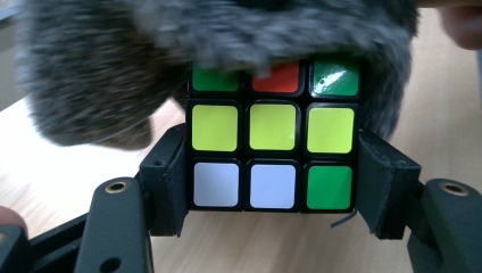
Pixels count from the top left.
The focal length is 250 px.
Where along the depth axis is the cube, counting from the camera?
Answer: 8.5 cm
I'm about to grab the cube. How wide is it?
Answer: 5.8 cm
